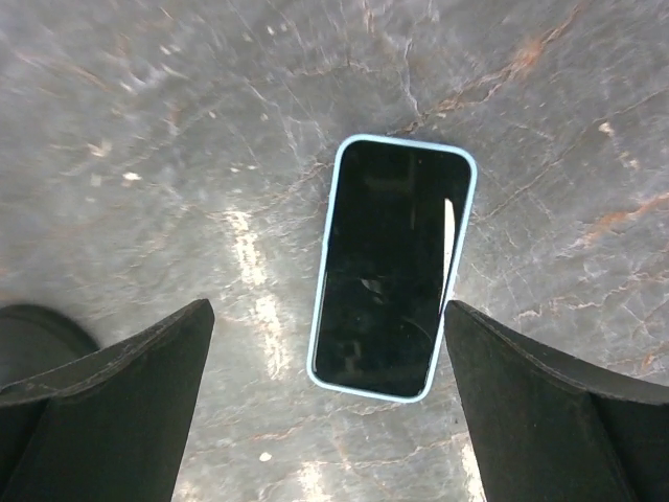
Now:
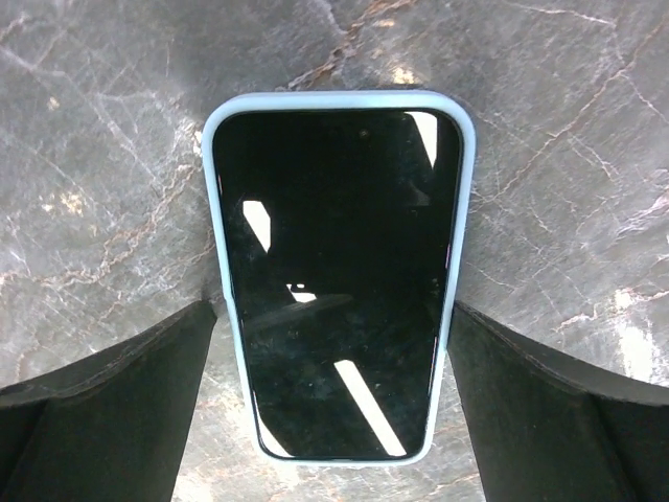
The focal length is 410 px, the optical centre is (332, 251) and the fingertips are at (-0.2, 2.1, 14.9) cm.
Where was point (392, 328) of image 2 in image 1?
[416, 285]
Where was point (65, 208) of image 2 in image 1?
[244, 172]
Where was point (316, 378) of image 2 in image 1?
[363, 313]
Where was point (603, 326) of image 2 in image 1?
[546, 323]
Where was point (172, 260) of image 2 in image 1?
[291, 217]
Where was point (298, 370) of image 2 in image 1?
[352, 305]
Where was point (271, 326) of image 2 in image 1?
[343, 271]
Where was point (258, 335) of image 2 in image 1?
[334, 276]
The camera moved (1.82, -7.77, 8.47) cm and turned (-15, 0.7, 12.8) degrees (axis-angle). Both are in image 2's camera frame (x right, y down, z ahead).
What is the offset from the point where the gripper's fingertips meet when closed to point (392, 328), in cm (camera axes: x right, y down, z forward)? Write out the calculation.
Match in image 1: (416, 285)
Lens distortion: small
With the camera's turn undone = (416, 285) rotated by (15, -0.7, -12.8) degrees = (406, 158)
Disparity in y = 158 − 328 = -170 px
Pixels from centre = 158 − 251 = -93 px
Depth = (focal length × move down − pixels from centre × move ahead) ÷ disparity = (410 × (-7.77) − (-93) × 8.47) ÷ (-170) = (-3185.7 − (-787.71)) ÷ (-170) = -2397.99 ÷ (-170) = 14.1 cm
Right of the camera = (x − centre x) × depth ÷ focal length = (392 − 332) × 14.1 ÷ 410 = 2.1 cm
Down from the camera = (y − centre y) × depth ÷ focal length = (328 − 251) × 14.1 ÷ 410 = 2.6 cm
Offset = (right, down, depth) − fingertips = (2.1, 2.6, 14.1) − (-0.2, 2.1, 14.9) = (2.3, 0.5, -0.8) cm
Between the fingers? maybe
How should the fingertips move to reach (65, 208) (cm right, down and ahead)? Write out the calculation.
Match in image 1: (244, 172)
Lens distortion: small
With the camera's turn undone = (244, 172) rotated by (15, -0.7, -12.8) degrees = (202, 77)
Disparity in x = 202 − 65 = 137 px
Pixels from centre = 202 − 332 = -130 px
Depth = (focal length × move right − pixels from centre × move ahead) ÷ disparity = (410 × 1.82 − (-130) × 8.47) ÷ 137 = (746.2 − (-1101.1)) ÷ 137 = 1847.3 ÷ 137 = 13.5 cm
Right of the camera = (x − centre x) × depth ÷ focal length = (65 − 332) × 13.5 ÷ 410 = -8.8 cm
Down from the camera = (y − centre y) × depth ÷ focal length = (208 − 251) × 13.5 ÷ 410 = -1.4 cm
Offset = (right, down, depth) − fingertips = (-8.8, -1.4, 13.5) − (-0.2, 2.1, 14.9) = (-8.6, -3.5, -1.4) cm
Between the fingers? no
